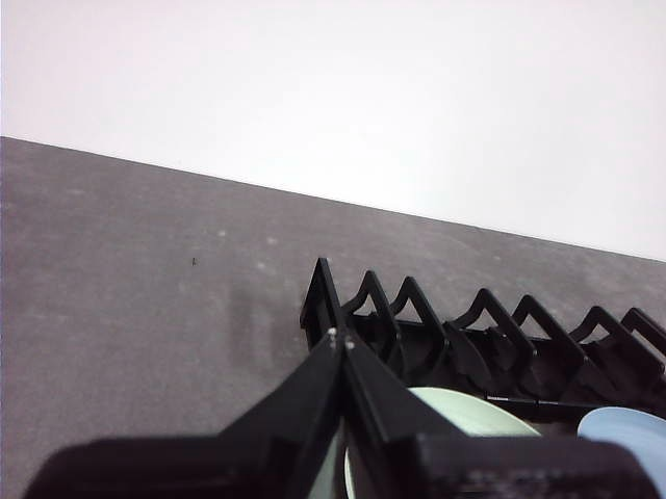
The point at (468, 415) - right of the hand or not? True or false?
true
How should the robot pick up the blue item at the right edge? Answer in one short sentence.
Open the fingers, grip it gently by its rim and lift it clear of the rack.
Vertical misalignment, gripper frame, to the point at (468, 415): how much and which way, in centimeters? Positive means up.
-20.4
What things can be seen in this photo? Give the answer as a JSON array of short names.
["black rack", "pale round dish", "light blue dish", "grey surface", "black gripper"]
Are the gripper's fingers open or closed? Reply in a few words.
They look closed.
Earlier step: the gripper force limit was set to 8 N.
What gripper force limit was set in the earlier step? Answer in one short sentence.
The gripper force limit was set to 8 N.
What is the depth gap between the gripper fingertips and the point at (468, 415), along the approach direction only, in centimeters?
21.7
